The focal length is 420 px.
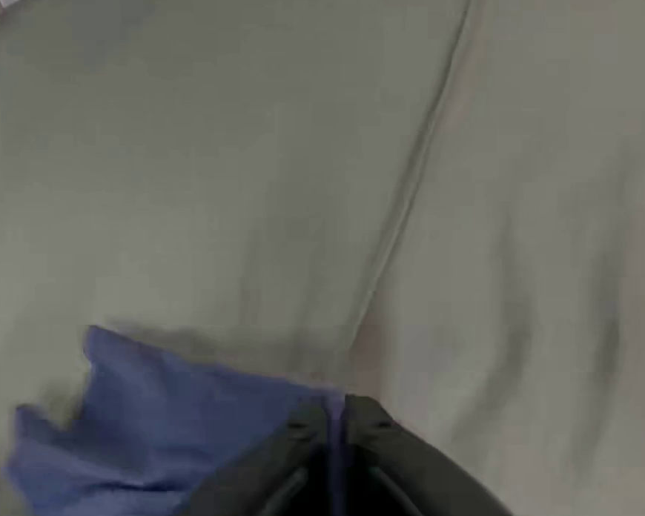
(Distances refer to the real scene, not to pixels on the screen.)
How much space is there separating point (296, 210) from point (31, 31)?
0.683 m

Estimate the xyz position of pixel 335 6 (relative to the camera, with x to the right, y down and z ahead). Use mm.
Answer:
(13, -263, 389)

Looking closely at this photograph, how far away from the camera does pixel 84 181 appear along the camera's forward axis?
1.021 feet

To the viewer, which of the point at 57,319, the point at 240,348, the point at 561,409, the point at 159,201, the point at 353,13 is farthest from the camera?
the point at 353,13

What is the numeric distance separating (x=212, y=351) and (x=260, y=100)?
0.669 ft

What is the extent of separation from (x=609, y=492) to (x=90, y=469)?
26.3 centimetres

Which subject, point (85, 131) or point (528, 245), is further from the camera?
point (85, 131)

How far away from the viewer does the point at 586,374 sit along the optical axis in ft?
0.607

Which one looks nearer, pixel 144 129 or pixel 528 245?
pixel 528 245

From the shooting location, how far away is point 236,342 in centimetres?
22.5

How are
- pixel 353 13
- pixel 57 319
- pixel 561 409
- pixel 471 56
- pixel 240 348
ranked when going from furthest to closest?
pixel 353 13, pixel 471 56, pixel 57 319, pixel 240 348, pixel 561 409

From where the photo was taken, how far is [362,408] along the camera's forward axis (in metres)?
0.103

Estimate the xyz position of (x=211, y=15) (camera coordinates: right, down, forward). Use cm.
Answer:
(-13.0, -27.8, 42.2)

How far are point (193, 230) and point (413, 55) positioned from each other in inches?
9.08

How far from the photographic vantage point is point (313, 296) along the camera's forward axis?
231 millimetres

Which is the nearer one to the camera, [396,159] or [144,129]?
[396,159]

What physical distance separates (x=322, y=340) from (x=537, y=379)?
0.113 metres

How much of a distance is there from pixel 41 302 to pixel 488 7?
18.88 inches

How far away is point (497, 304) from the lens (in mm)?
212

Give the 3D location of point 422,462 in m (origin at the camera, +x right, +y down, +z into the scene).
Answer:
(0.020, 0.041, 0.077)

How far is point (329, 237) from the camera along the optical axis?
248mm

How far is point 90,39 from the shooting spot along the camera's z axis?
18.13 inches

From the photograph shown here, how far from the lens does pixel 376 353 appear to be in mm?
210
